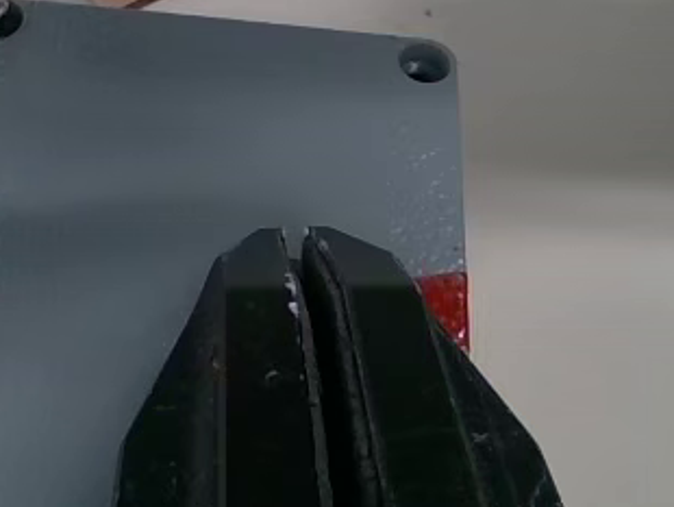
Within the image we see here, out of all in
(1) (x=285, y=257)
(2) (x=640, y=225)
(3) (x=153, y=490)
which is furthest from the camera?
(2) (x=640, y=225)

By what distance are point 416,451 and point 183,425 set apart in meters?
0.018

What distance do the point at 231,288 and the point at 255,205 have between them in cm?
2.7

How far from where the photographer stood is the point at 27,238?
0.101 metres

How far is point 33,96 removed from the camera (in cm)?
11.0

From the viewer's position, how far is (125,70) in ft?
0.374

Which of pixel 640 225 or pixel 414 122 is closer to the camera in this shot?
pixel 414 122

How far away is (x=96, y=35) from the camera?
11.6cm

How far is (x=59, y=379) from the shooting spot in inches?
3.67

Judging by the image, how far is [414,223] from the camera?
111 millimetres

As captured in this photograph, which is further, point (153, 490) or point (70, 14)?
point (70, 14)

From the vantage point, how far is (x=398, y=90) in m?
0.120

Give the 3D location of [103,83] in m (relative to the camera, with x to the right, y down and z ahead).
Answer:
(-0.032, -0.023, 0.112)

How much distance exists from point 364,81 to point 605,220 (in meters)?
0.085

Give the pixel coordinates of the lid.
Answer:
(170, 257)

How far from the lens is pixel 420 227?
0.111m

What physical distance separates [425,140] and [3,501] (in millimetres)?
69

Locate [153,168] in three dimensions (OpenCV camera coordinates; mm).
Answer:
(-24, -11, 108)
